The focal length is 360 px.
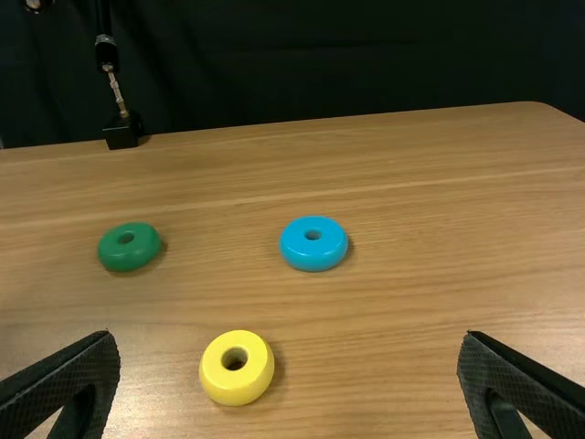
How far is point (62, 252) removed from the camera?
1.193ft

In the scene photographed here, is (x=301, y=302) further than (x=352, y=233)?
No

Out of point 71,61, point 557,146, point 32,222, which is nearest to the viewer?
point 32,222

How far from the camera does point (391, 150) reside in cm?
49.3

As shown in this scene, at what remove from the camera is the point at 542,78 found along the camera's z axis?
2.164ft

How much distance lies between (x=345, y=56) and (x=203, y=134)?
11.70 inches

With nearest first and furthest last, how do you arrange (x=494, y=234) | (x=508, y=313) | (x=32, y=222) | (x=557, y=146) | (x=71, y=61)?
(x=508, y=313)
(x=494, y=234)
(x=32, y=222)
(x=557, y=146)
(x=71, y=61)

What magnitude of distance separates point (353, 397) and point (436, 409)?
0.050m

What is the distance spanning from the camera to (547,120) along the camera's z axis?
0.538 m

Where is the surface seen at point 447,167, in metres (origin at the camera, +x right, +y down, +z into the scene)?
(0.202, -0.067, 0.445)

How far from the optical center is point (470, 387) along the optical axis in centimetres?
8.8

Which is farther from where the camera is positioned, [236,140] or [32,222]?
[236,140]

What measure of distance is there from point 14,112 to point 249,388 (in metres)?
0.763

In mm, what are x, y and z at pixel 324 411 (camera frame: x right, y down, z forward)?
(24, 118, 219)

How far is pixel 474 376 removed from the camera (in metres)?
0.086

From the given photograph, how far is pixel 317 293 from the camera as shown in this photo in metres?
0.297

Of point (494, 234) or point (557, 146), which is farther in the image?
point (557, 146)

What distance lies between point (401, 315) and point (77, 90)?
27.56 inches

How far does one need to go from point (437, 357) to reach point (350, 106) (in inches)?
21.82

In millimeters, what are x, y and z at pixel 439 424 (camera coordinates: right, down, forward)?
(90, 121, 208)

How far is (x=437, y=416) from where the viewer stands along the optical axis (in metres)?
0.212

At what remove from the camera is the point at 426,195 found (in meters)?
0.401

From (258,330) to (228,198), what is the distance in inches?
7.62
